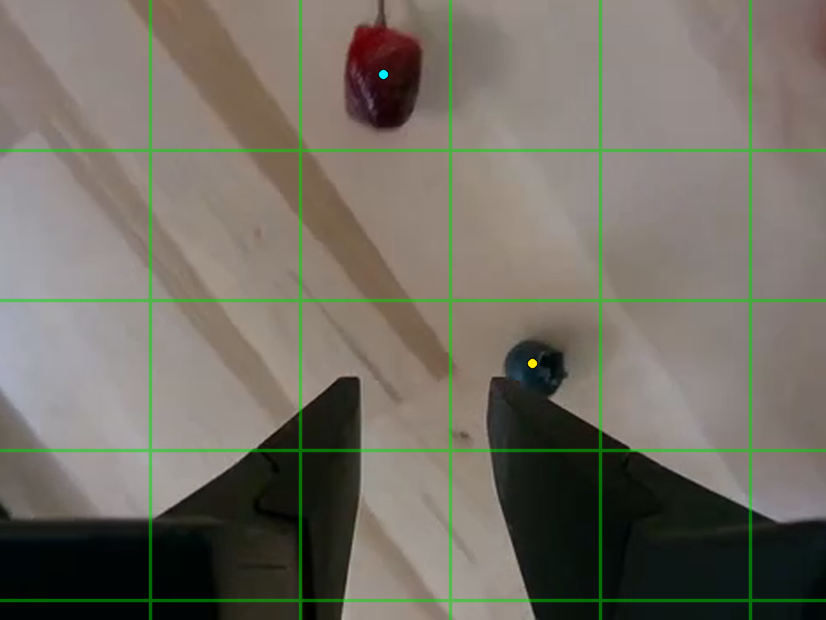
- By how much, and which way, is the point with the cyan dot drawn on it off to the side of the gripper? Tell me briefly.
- About 1.0 cm to the left, I think.
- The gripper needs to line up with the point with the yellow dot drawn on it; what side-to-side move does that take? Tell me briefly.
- My estimate is 2.7 cm to the right.
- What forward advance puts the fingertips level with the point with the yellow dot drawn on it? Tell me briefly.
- Something like 3.3 cm.
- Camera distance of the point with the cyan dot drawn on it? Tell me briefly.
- Somewhere near 12.5 cm.
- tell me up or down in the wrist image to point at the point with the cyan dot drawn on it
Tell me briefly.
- Up, toward the point with the cyan dot drawn on it.
